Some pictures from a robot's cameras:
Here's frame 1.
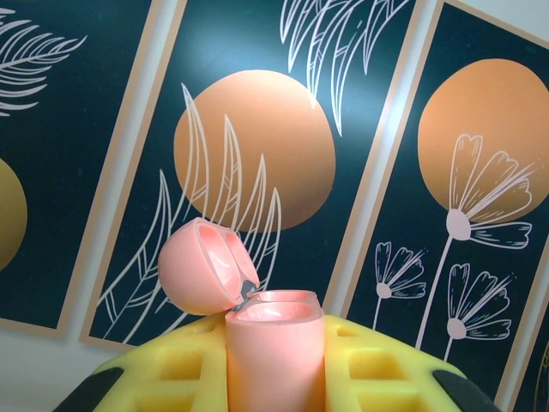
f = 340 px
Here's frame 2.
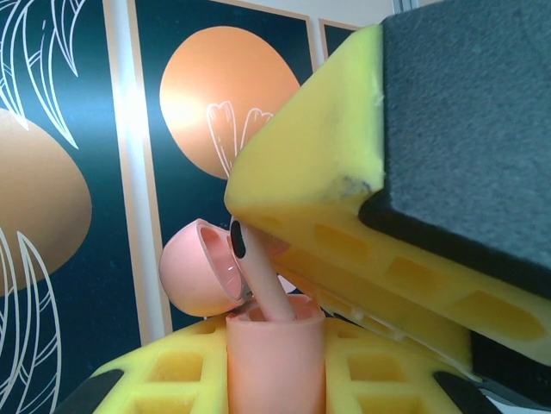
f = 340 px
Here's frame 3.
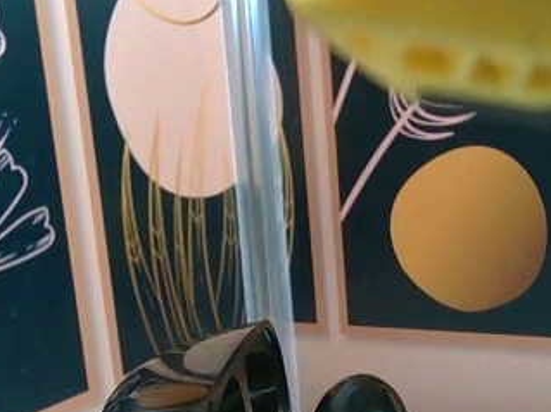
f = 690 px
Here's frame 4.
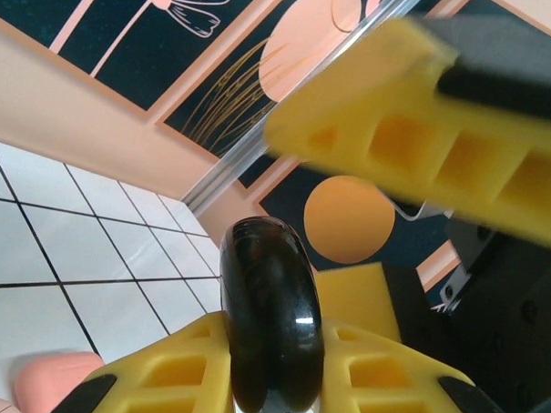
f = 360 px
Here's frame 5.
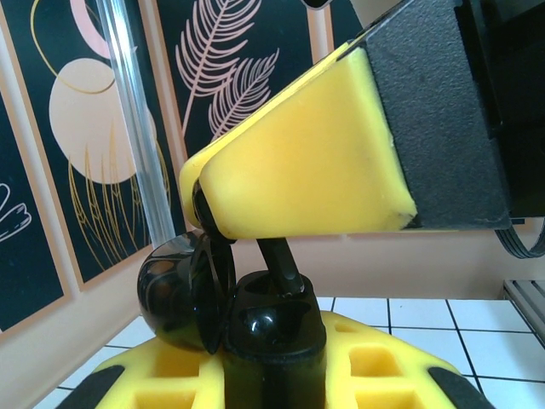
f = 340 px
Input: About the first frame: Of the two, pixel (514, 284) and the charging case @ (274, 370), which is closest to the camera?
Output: the charging case @ (274, 370)
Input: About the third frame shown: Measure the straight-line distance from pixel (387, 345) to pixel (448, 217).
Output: 170 millimeters
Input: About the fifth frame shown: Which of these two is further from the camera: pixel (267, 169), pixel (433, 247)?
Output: pixel (433, 247)
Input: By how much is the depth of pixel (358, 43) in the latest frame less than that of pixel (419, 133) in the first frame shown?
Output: 456 millimeters
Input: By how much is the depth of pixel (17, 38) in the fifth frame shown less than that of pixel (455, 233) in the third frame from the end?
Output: 202 millimeters
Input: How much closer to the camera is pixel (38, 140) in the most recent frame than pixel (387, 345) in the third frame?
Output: 232 millimeters
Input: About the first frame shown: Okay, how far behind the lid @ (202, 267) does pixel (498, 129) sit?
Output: 473 millimeters
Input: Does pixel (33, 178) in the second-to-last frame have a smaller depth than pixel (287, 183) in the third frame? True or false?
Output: true
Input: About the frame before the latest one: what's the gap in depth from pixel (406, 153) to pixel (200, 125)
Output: 584 millimeters
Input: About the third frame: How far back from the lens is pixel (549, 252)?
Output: 682 millimeters
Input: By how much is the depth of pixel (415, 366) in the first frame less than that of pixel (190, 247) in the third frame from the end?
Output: 708 millimeters
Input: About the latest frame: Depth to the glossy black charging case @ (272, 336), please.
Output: 65 millimeters
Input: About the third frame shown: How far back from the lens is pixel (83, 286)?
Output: 645 millimeters
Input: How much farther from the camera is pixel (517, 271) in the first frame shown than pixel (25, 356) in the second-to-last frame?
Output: 324 millimeters
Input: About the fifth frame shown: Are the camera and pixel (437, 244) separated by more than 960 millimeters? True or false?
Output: false
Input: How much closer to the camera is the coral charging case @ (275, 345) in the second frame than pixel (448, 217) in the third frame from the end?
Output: 678 millimeters
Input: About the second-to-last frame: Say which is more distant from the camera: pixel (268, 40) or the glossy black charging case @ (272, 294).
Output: pixel (268, 40)
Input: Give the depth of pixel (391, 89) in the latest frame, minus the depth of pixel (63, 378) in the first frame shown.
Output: -394 millimeters
